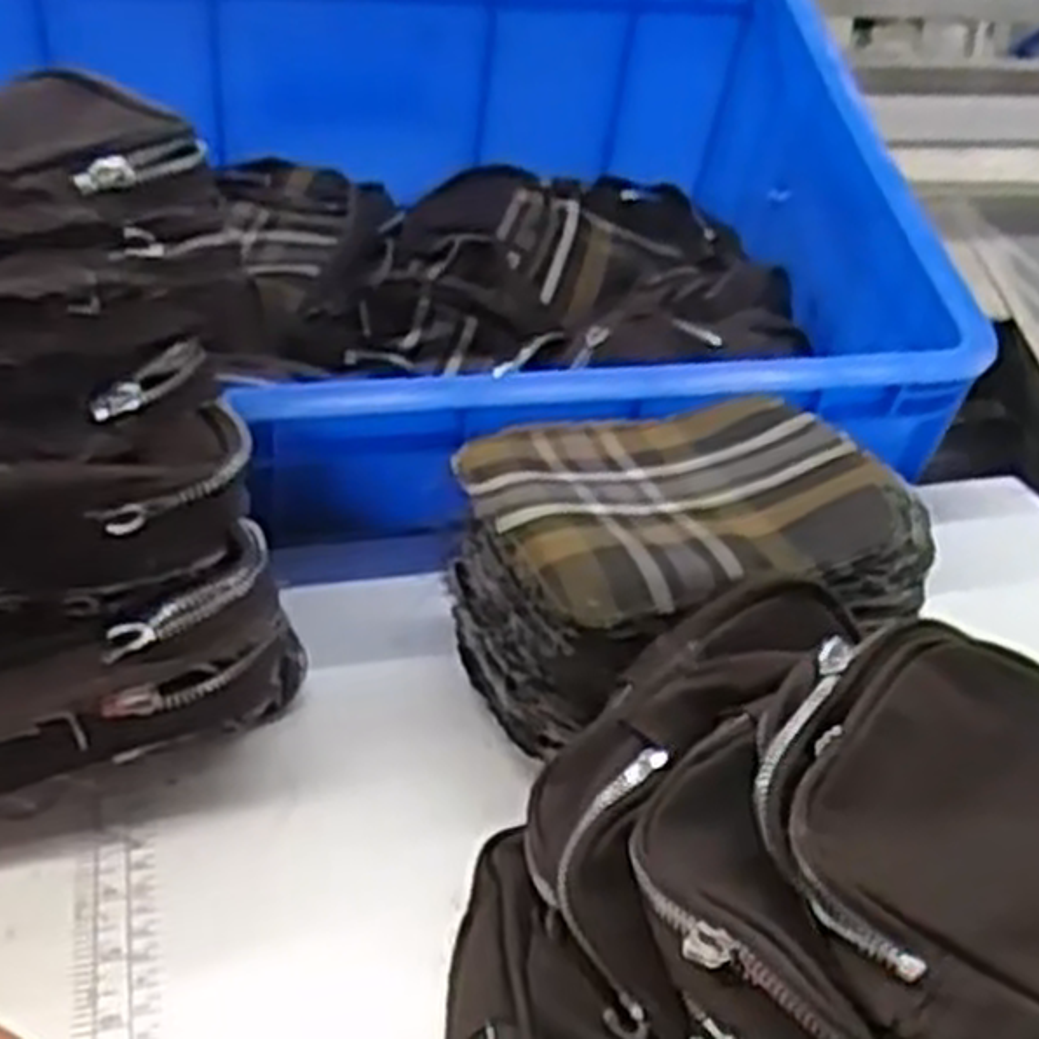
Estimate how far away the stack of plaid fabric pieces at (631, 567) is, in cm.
52.1
